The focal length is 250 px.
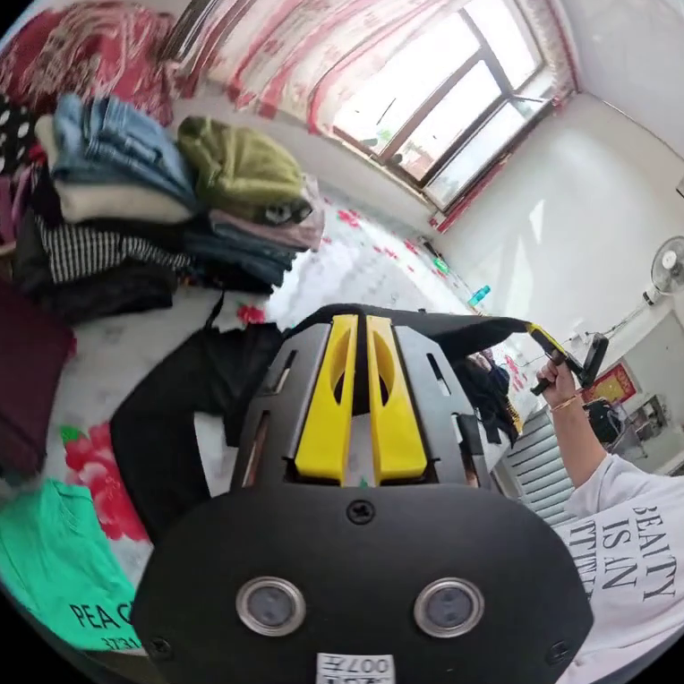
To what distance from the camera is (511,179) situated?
1.620 metres

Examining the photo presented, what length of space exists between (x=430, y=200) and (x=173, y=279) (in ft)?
7.078

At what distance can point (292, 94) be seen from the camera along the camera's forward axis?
976 mm

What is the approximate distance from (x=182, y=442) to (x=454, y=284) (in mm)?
2149

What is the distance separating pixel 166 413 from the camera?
39.6 centimetres

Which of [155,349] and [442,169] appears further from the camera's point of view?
[442,169]

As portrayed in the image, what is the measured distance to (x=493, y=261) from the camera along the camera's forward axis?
1.900 metres

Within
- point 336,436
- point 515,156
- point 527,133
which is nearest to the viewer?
point 336,436

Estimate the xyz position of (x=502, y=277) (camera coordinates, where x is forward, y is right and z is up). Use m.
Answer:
(1.856, 1.395, 0.537)

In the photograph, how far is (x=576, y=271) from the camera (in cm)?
136.1

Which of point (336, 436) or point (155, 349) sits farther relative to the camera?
point (155, 349)

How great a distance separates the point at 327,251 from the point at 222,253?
2.027 ft

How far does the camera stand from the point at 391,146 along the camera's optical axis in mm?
1646

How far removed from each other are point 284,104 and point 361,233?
3.069 ft

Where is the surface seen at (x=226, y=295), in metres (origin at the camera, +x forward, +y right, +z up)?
(0.635, -0.315, 0.118)

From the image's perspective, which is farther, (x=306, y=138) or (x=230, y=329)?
(x=306, y=138)

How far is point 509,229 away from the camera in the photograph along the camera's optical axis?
174.2 centimetres

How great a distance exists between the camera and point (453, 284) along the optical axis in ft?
6.495

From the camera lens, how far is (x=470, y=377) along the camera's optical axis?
3.252 ft

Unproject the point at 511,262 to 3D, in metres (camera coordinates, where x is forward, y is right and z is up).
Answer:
(1.778, 1.456, 0.660)

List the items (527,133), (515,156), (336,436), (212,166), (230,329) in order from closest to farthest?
(336,436) < (212,166) < (230,329) < (527,133) < (515,156)

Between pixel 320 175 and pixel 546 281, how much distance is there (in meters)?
1.941

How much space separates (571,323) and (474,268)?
1.009 m
